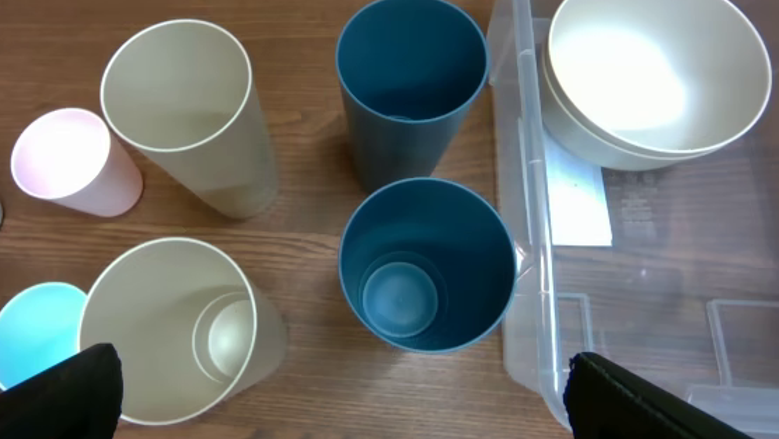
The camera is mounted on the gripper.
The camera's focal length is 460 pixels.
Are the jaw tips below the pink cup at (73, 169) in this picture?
Yes.

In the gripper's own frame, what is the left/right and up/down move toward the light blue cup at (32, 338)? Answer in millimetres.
In the gripper's frame, pointing the fingers straight at the light blue cup at (32, 338) calls for a shift of 236 mm to the left and 164 mm down.

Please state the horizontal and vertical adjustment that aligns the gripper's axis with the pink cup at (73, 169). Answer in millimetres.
The sideways and vertical offset from the gripper's axis to the pink cup at (73, 169) is 223 mm to the left and 61 mm down.

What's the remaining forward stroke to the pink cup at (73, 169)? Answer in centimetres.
Looks like 27 cm.

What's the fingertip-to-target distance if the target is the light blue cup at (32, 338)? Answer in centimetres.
The light blue cup at (32, 338) is 34 cm away.

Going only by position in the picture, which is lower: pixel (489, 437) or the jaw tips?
Pixel (489, 437) is lower in the picture.

